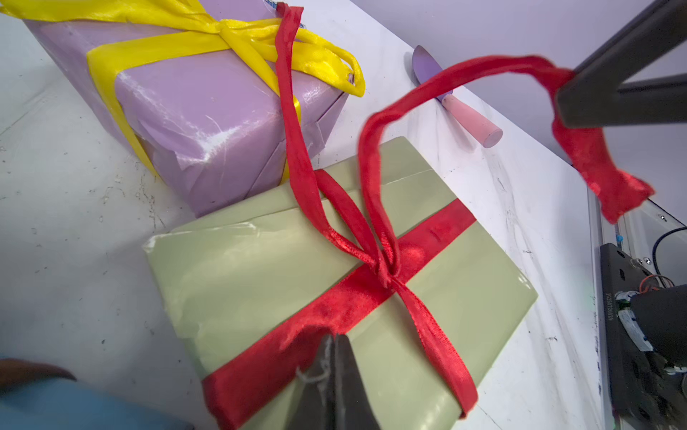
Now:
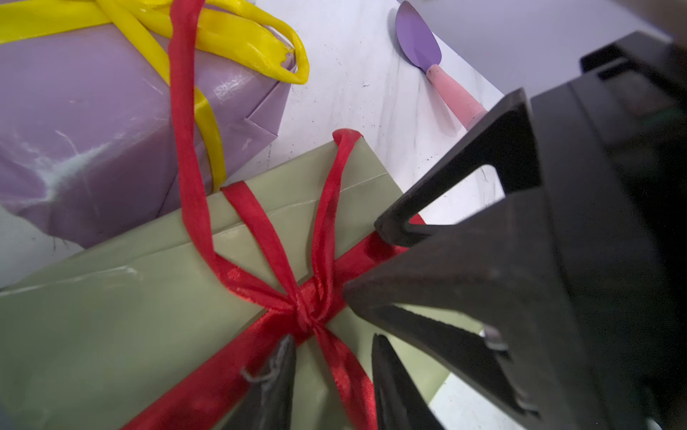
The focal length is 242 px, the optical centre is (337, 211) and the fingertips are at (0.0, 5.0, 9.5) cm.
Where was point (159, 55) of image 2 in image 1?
[266, 70]
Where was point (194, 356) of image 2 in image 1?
[304, 295]
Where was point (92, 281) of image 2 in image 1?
[226, 231]
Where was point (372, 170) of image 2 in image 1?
[419, 164]
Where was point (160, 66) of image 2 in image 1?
[267, 77]
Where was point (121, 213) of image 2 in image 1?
[229, 188]
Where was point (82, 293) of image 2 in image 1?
[219, 239]
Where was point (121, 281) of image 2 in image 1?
[246, 233]
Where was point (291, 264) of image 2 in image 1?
[371, 231]
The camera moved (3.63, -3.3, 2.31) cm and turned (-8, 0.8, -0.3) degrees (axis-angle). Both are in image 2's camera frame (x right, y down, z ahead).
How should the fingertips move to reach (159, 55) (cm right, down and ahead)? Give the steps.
Same point in image 1: (266, 70)
Lens distortion: small
With the camera's turn undone = (266, 70) rotated by (8, -0.8, 0.3) degrees = (256, 19)
Parallax in x = 256 - 159 = 97 px
Pixels from centre = 256 - 337 = -81 px
Depth = (focal length * move right - pixels from centre * move ahead) / parallax = (242 * 3.63 - (-81) * 2.31) / 97 = (878.46 - (-187.11)) / 97 = 1065.57 / 97 = 11.0 cm
Right of the camera ≈ -8.2 cm
Down from the camera ≈ -6.7 cm
Offset = (right, down, depth) - fingertips = (-8.2, -6.7, 11.0) - (0.0, 5.0, 9.5) = (-8.2, -11.7, 1.5) cm
If I closed now, would that point be between the fingertips? no
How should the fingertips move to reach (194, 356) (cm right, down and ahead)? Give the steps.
Same point in image 1: (304, 295)
Lens distortion: small
With the camera's turn undone = (304, 295) rotated by (8, -0.8, 0.3) degrees = (302, 259)
Parallax in x = 302 - 194 = 108 px
Pixels from centre = 302 - 337 = -35 px
Depth = (focal length * move right - pixels from centre * move ahead) / parallax = (242 * 3.63 - (-35) * 2.31) / 108 = (878.46 - (-80.85)) / 108 = 959.31 / 108 = 8.9 cm
Right of the camera ≈ -5.3 cm
Down from the camera ≈ 5.0 cm
Offset = (right, down, depth) - fingertips = (-5.3, 5.0, 8.9) - (0.0, 5.0, 9.5) = (-5.3, 0.0, -0.6) cm
If I closed now, would that point be between the fingertips? no
